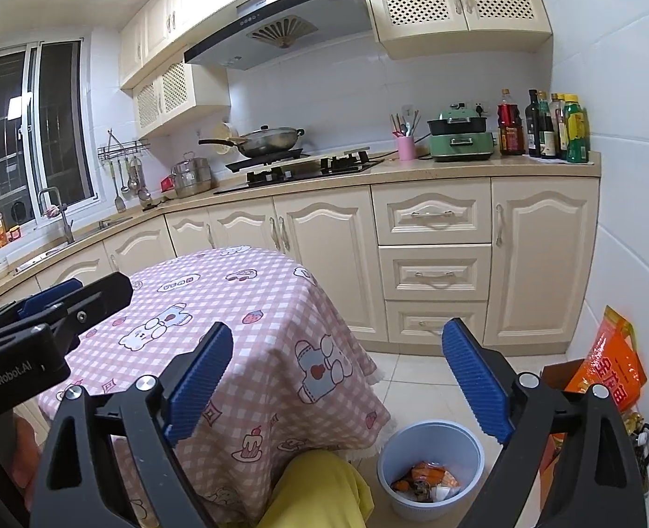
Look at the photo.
(1) How far from the surface at 160,80 is the surface at 204,66 in inches?
Solution: 15.1 in
(2) How far from the surface at 224,321 is the surface at 236,295 in inches?
Solution: 2.9 in
(3) How far from the surface at 297,197 is the surface at 298,44 in inches?
Solution: 38.2 in
(4) What is the distance between the camera and the surface at 204,66 in inches?
Solution: 53.7 in
(5) Please compare the surface at 224,321 and the surface at 236,295 and say which is nearer to the camera.
Solution: the surface at 224,321
(6) Which is nearer to the camera, would you say: the surface at 298,44 or the surface at 323,408?
Solution: the surface at 323,408
